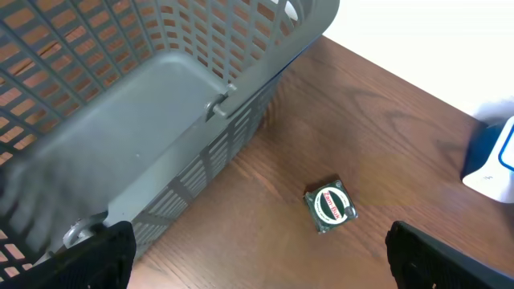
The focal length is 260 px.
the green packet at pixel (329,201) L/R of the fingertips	right
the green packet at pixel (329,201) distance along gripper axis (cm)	25.1
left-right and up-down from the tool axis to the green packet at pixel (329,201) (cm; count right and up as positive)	[10.8, -18.3]
